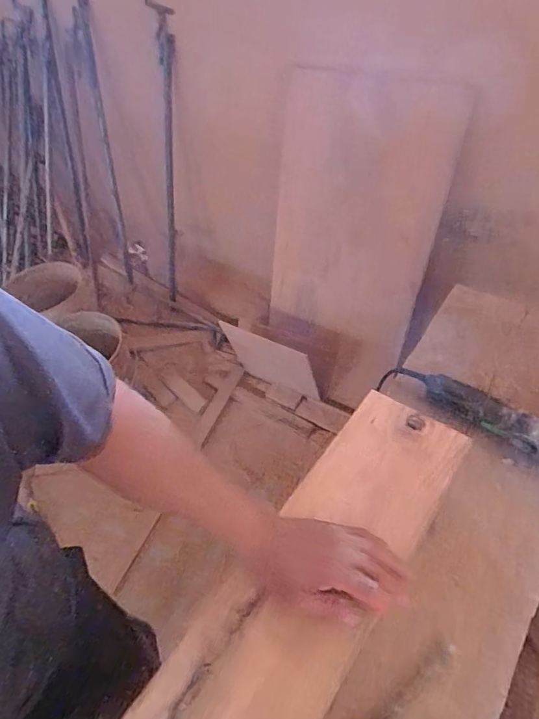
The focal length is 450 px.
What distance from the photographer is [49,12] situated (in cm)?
163.0

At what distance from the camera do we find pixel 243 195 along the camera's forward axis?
1.743 meters

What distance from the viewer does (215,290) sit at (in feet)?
6.379

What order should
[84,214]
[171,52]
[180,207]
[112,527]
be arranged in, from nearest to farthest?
1. [112,527]
2. [171,52]
3. [180,207]
4. [84,214]

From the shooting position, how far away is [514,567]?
61.5 centimetres

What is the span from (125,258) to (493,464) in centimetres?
198.8

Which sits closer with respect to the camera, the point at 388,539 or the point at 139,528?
the point at 388,539

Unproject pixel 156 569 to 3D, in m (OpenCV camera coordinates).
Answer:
(-0.323, 0.598, 1.278)

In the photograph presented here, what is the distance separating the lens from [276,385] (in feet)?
5.416

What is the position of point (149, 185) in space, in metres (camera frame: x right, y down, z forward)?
(-0.520, -0.754, 1.947)

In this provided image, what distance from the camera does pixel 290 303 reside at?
5.144 feet

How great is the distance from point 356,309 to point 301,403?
386 mm

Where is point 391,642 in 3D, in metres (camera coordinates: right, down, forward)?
(0.153, 0.355, 0.563)

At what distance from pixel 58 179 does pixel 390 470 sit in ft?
7.291

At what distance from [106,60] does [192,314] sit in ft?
3.262

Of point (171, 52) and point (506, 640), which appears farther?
point (171, 52)

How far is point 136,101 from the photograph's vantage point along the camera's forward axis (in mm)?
1708

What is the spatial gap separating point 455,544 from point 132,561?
98.4 cm

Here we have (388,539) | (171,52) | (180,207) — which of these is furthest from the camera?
(180,207)

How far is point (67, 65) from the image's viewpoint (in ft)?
5.773

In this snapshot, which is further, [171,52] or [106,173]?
[106,173]

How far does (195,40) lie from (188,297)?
0.941 metres

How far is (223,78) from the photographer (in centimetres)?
146.9
